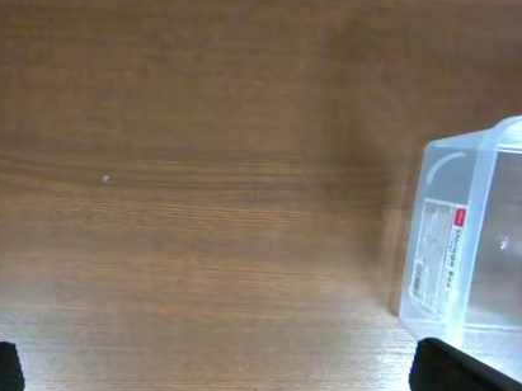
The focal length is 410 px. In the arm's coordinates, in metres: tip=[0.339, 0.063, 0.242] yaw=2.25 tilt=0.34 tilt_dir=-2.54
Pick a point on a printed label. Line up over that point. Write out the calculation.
Printed label: pixel (437, 259)
Where the gripper would land: (211, 220)
Error right in the image ~ 0.163 m
Error up in the image ~ -0.018 m
Image right, in the arm's axes = (cos(yaw), sin(yaw)) = (cos(2.25), sin(2.25)) = (-0.628, 0.778)
Image up, in the arm's axes = (-sin(yaw), cos(yaw)) = (-0.778, -0.628)
Move = error right * image right + error up * image up = 0.163 * (-0.628, 0.778) + (-0.018) * (-0.778, -0.628) = (-0.088, 0.138) m
New position = tip + move = (0.339, 0.063) + (-0.088, 0.138) = (0.251, 0.201) m
Distance to move = sqrt((-0.088)**2 + 0.138**2) = 0.164 m
Lined up before moving (within 0.02 m)? 0.164 >= 0.02, so no
